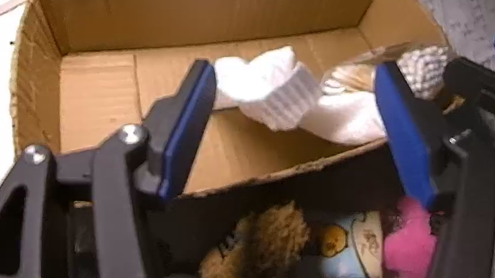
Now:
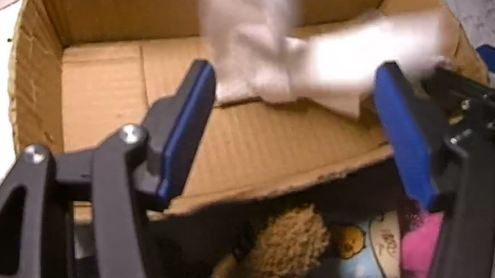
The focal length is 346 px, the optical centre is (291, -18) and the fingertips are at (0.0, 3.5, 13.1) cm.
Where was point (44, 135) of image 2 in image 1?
[43, 134]
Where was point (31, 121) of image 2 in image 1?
[31, 119]
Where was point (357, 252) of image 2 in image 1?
[340, 251]
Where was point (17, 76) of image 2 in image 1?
[18, 76]
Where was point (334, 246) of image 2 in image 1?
[316, 244]
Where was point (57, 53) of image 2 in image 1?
[56, 60]
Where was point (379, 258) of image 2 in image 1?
[362, 257]
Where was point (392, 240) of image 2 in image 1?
[374, 240]
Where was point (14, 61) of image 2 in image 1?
[16, 62]
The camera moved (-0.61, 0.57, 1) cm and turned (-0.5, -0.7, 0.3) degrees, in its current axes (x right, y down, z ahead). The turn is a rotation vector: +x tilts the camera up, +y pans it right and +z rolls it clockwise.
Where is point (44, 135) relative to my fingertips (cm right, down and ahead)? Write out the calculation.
Match in image 1: (43, 134)
Lens distortion: too large to triangulate
Depth by eye ≈ 12.8 cm
Right of the camera ≈ -12.4 cm
Down from the camera ≈ 7.7 cm
Offset = (right, down, depth) - fingertips = (-12.4, 7.7, 12.8) - (0.0, 3.5, 13.1) = (-12.4, 4.2, -0.3) cm
Would closing now pinch that exact spot? no
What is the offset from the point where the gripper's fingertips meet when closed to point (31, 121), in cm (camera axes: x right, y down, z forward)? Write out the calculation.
Match in image 1: (31, 119)
Lens distortion: too large to triangulate
Depth by eye ≈ 11.7 cm
Right of the camera ≈ -12.1 cm
Down from the camera ≈ 6.5 cm
Offset = (right, down, depth) - fingertips = (-12.1, 6.5, 11.7) - (0.0, 3.5, 13.1) = (-12.1, 3.0, -1.4) cm
Would closing now pinch that exact spot? no
